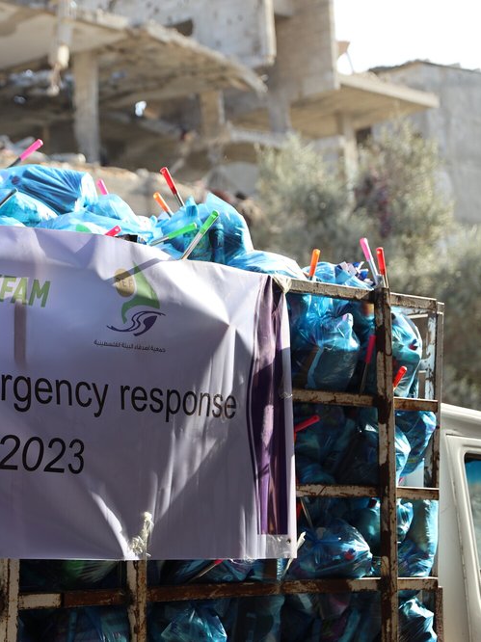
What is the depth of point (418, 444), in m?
3.77
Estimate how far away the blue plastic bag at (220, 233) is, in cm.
349.0
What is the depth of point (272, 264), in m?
3.54
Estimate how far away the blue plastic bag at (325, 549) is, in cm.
341.6
